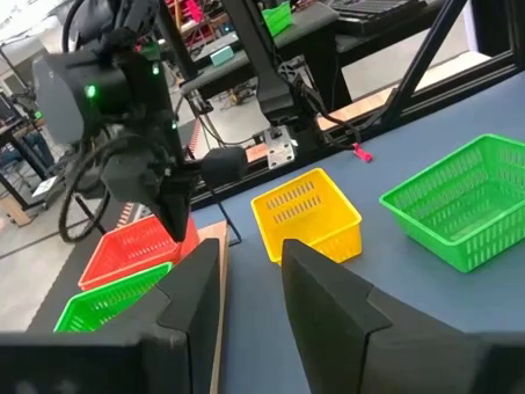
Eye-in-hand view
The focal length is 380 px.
The lateral offset of the green basket at (496, 190) from the gripper fingertips is 312 mm to the right.
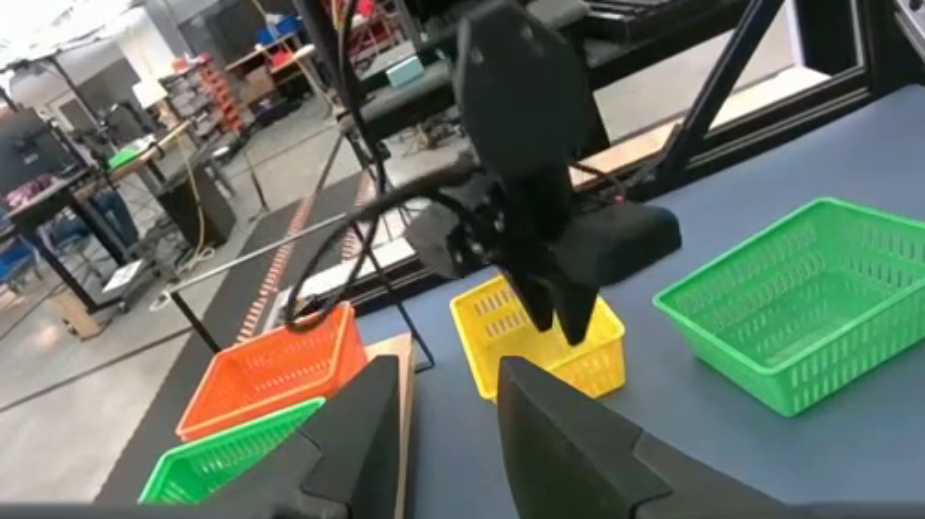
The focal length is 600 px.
The lateral offset of the green basket at (837, 288) from the gripper fingertips is 311 mm to the right.
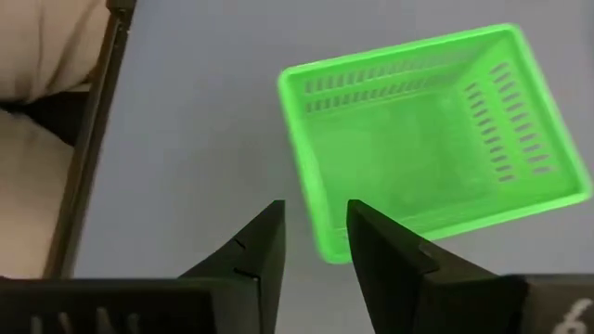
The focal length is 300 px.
The lateral offset of the green basket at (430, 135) from the gripper fingertips is 90 mm to the right.
